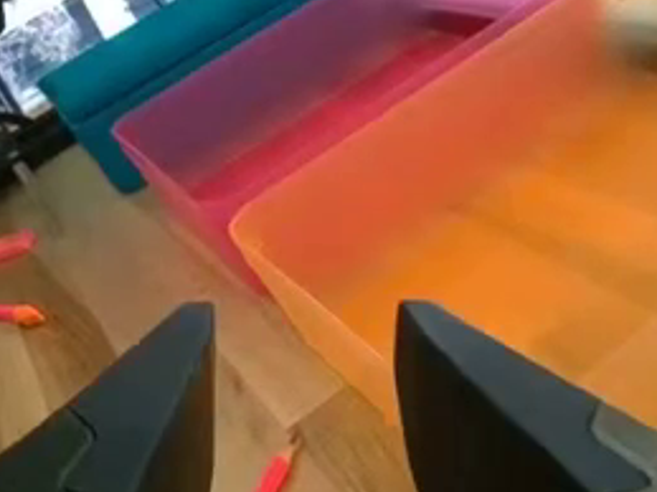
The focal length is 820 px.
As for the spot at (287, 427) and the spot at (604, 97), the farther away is the spot at (604, 97).
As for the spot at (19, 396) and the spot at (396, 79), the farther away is the spot at (396, 79).
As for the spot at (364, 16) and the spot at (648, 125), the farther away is the spot at (364, 16).
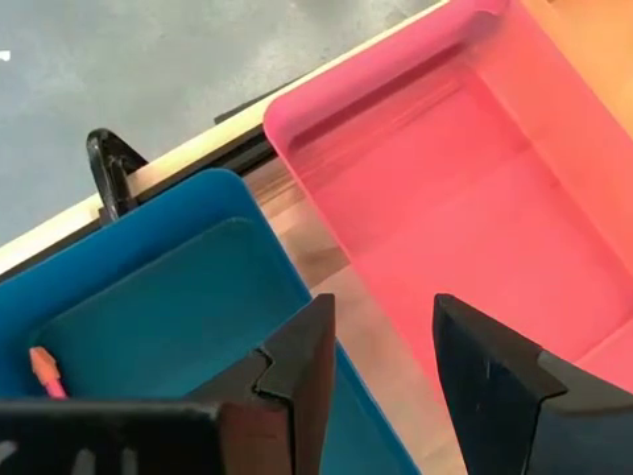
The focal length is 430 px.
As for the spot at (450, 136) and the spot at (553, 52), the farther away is the spot at (450, 136).
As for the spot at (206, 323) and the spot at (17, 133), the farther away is the spot at (17, 133).
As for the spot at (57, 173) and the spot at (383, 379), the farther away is the spot at (57, 173).
